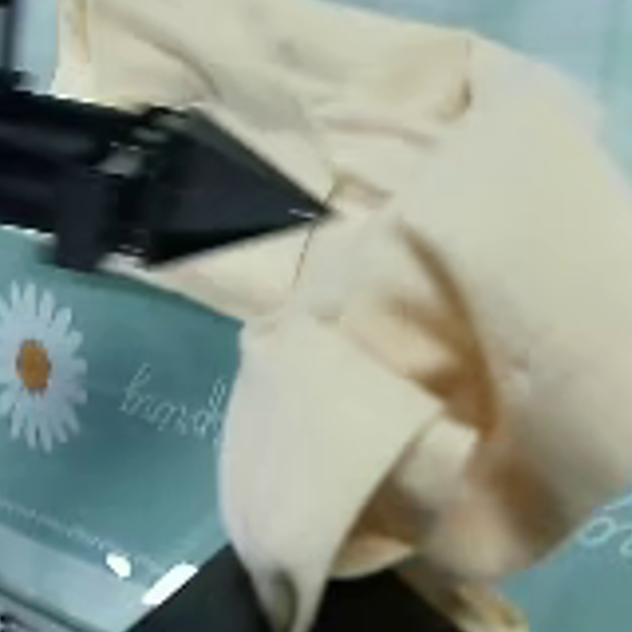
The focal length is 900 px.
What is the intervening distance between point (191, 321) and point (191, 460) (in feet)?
0.289

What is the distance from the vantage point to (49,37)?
0.579 meters

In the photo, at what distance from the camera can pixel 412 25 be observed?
0.447 metres

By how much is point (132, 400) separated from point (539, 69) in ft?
1.069

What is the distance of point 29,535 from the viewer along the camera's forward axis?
67.0 cm

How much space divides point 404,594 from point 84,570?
540mm

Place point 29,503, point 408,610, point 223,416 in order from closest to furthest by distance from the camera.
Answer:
point 408,610, point 223,416, point 29,503

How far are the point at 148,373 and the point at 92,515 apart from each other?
0.405ft

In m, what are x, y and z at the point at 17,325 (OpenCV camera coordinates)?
(-0.217, 0.007, 0.652)

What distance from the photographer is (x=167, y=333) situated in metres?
0.565

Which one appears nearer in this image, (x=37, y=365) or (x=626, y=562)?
(x=626, y=562)

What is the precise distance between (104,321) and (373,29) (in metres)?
0.264

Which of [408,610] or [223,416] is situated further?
[223,416]

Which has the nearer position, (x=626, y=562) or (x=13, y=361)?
(x=626, y=562)

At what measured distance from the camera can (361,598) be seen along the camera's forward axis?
5.72 inches

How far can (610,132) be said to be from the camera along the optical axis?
402mm

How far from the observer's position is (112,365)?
23.57 inches

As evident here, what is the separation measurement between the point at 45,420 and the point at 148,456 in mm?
104

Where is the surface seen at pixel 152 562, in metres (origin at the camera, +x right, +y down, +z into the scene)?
(-0.110, 0.165, 0.594)

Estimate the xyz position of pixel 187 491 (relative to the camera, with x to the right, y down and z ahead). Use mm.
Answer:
(-82, 112, 569)

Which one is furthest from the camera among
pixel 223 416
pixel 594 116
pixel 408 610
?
pixel 223 416

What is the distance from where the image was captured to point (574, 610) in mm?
430

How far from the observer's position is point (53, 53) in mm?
578
